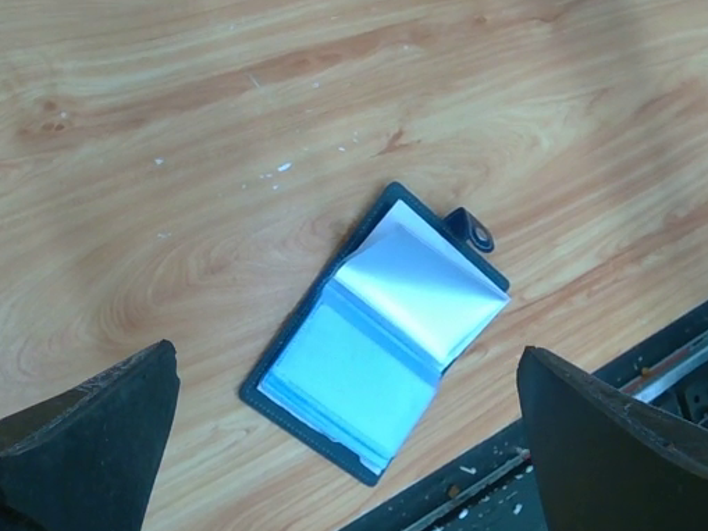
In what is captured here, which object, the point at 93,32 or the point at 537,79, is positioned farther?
the point at 537,79

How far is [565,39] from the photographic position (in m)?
0.439

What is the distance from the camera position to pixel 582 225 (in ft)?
1.430

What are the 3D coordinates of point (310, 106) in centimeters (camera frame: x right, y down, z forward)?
(-2.5, -9.4, 36.0)

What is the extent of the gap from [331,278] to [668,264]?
0.285 meters

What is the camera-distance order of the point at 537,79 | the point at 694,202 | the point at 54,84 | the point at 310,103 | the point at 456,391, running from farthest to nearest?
the point at 694,202
the point at 537,79
the point at 456,391
the point at 310,103
the point at 54,84

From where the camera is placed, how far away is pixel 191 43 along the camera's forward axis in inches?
13.20

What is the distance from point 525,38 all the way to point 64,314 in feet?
1.134

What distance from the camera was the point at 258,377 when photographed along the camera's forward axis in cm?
33.3

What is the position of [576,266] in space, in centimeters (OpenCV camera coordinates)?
(16.0, 0.1, 43.3)

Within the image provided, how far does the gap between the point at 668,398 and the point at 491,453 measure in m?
0.166

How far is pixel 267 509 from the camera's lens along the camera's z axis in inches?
13.24

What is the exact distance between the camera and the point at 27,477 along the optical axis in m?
0.078

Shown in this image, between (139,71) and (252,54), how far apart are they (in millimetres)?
64

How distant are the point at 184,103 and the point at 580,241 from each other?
0.286m

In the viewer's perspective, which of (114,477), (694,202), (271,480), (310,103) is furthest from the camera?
(694,202)

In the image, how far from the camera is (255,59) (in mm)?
349

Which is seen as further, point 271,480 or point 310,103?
point 310,103

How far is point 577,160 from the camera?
0.437 metres

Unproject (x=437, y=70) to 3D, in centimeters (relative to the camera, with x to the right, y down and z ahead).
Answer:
(5.4, -12.7, 39.5)

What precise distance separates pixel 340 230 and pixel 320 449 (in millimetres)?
130

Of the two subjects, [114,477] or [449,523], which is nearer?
[114,477]

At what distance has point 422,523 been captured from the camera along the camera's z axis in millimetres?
381
